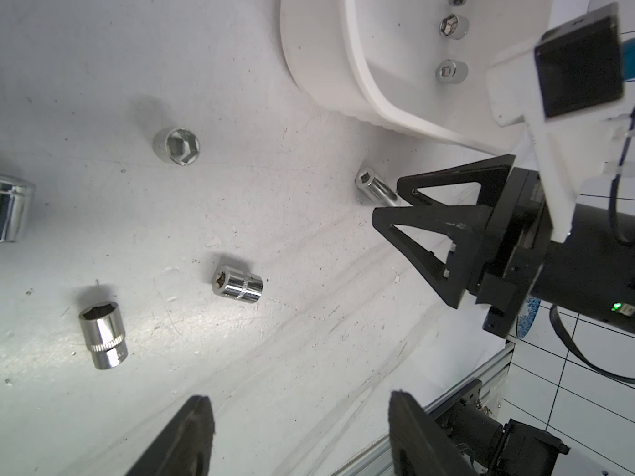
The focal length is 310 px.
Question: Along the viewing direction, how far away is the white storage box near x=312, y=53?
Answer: About 5.9 inches.

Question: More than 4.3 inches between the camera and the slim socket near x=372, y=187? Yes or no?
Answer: Yes.

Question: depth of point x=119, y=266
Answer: About 5.5 inches.

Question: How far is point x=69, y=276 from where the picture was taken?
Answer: About 5.0 inches.

